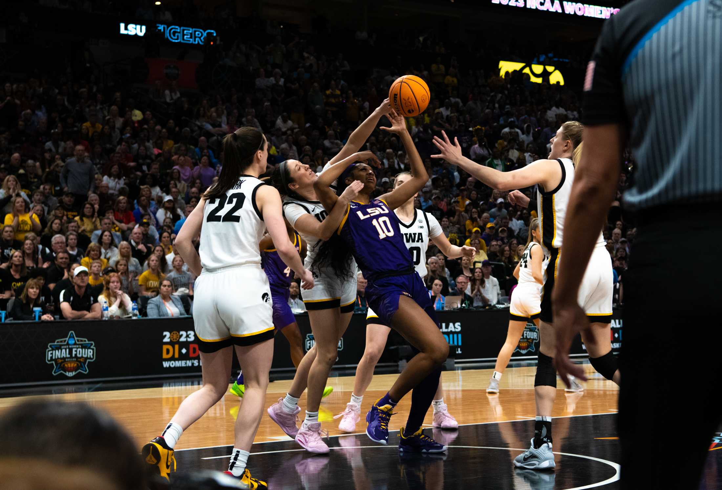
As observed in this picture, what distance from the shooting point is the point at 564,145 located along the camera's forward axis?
527cm

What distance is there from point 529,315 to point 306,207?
4.98 m

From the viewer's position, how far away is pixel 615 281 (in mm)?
16453

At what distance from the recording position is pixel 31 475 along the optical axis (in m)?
0.71

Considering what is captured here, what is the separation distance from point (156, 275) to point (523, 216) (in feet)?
33.0

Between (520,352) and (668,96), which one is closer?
(668,96)

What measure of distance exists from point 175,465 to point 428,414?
359cm

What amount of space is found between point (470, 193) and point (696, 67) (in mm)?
18417

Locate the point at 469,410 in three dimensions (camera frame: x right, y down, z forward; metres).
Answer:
(1.19, 1.81, 8.43)

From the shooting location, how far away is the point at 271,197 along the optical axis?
15.9 ft

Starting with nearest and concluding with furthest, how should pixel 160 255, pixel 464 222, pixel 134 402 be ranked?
pixel 134 402
pixel 160 255
pixel 464 222

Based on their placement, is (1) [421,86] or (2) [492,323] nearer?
(1) [421,86]

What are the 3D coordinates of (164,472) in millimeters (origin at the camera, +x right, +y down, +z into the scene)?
(-1141, 1324, 4477)

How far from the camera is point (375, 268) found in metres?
5.81

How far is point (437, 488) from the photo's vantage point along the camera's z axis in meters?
4.76

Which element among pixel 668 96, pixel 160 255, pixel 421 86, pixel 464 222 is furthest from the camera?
pixel 464 222

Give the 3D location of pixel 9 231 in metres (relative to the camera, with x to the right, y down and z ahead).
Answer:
(-5.67, -0.22, 12.41)

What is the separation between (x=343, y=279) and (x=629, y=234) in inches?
592

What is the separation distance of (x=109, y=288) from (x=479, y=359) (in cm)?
671

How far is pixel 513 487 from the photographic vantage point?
4.71 metres

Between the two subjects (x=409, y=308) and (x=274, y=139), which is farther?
(x=274, y=139)

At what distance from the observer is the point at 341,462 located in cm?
567

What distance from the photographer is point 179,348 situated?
12.1m
